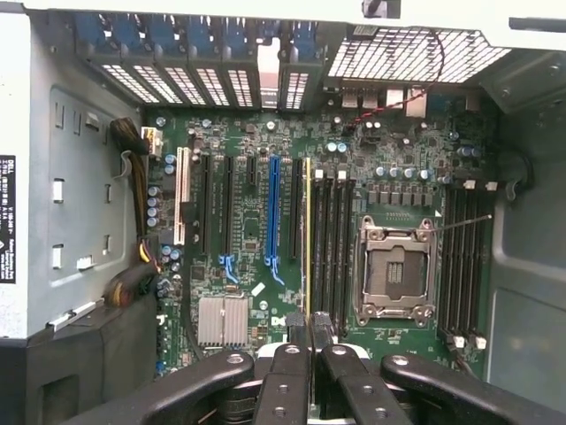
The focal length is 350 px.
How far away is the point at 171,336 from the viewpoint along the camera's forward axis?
32.7 centimetres

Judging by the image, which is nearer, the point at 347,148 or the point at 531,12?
the point at 531,12

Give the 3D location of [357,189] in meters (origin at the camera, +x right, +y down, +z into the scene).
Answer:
(0.071, -0.025, 0.325)

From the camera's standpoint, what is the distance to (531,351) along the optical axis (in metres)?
0.278

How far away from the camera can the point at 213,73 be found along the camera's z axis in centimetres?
23.1

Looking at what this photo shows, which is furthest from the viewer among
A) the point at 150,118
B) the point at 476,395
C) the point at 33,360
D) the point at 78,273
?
the point at 150,118

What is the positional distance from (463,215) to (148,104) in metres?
0.310

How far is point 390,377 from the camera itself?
0.096 meters

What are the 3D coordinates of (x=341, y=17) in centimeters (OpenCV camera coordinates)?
(3.0, -9.9, 17.2)

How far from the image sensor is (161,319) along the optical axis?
0.321 meters

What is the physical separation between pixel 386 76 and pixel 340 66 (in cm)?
4.3

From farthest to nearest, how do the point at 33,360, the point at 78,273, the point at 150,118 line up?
the point at 150,118, the point at 78,273, the point at 33,360

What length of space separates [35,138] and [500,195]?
36.4 centimetres

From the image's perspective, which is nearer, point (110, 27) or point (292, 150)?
point (110, 27)

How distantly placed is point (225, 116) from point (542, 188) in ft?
0.902

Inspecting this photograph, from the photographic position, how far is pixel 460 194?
0.325 m

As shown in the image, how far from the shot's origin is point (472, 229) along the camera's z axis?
0.327 m

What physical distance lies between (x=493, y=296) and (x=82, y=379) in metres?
0.339

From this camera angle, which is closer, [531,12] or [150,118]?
[531,12]

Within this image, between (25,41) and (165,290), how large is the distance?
0.216 meters

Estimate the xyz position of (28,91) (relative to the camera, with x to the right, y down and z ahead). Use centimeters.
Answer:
(-12.8, -6.3, 17.3)

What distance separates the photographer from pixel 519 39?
0.189 m

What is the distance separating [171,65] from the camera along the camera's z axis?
0.219m
